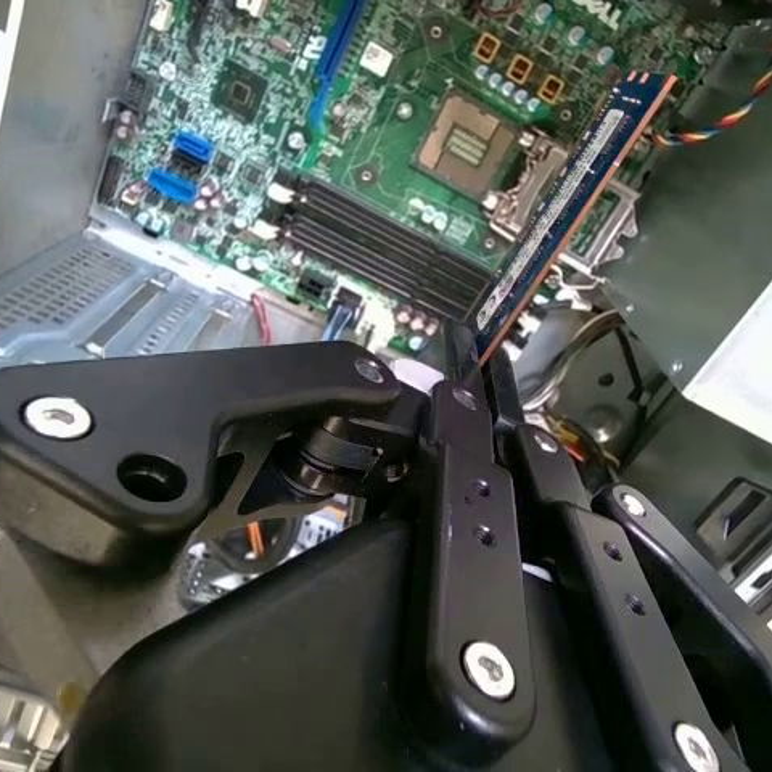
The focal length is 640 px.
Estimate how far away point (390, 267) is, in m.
0.349
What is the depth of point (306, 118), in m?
0.317
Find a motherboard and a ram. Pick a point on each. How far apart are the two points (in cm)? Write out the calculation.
Motherboard: pixel (246, 95), depth: about 31.0 cm
Ram: pixel (568, 203), depth: about 14.7 cm
Gap across the image: about 15.9 cm
Depth gap = 31.0 - 14.7 = 16.3 cm
Distance = sqrt(gap across the image^2 + depth gap^2) = sqrt(15.9^2 + 16.3^2) = 22.8 cm
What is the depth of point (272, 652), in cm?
6.2
